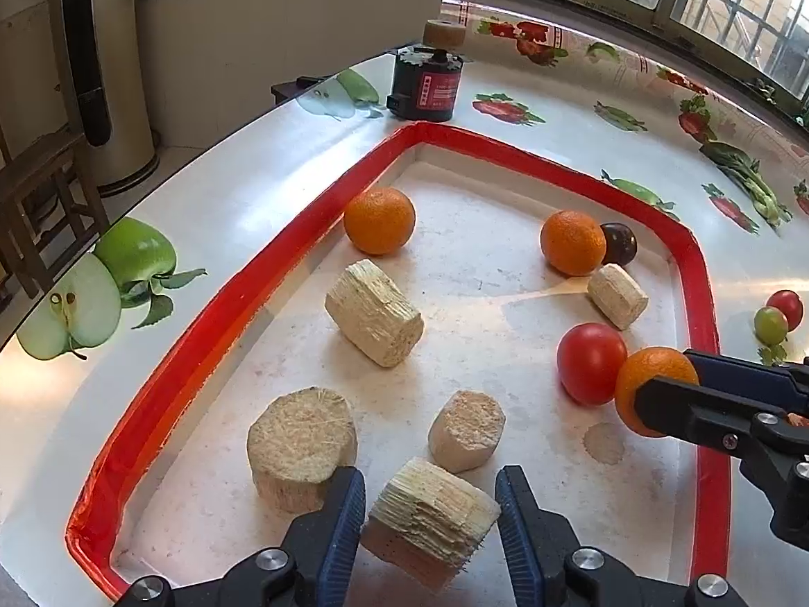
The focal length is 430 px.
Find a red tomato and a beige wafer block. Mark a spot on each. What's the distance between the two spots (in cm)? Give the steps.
Red tomato: at (590, 352), depth ≈ 16.2 cm
Beige wafer block: at (428, 521), depth ≈ 10.3 cm
Gap across the image ≈ 7.8 cm
Depth gap = 16.2 - 10.3 = 5.9 cm
Straight-line distance = √(gap across the image² + depth gap²) = √(7.8² + 5.9²) = 9.8 cm
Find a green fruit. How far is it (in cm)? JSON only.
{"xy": [81, 311], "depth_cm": 14.9}
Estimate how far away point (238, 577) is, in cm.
7.0
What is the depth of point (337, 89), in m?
0.305
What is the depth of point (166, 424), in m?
0.129
